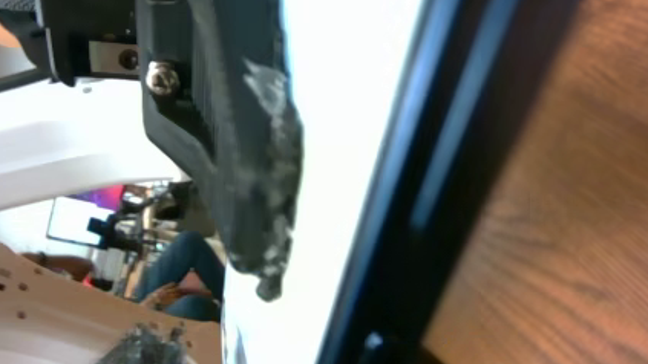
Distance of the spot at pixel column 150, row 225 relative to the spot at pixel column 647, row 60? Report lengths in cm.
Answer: 277.2 centimetres
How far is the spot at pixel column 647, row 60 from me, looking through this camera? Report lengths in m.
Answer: 0.315 metres
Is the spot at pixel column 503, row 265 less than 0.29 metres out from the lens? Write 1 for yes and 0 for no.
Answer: 0
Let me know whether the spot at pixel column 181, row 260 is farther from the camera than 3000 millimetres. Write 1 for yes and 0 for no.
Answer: 0
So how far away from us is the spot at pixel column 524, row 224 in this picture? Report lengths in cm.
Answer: 36.8 centimetres
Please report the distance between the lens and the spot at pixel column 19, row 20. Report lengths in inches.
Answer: 6.8 inches
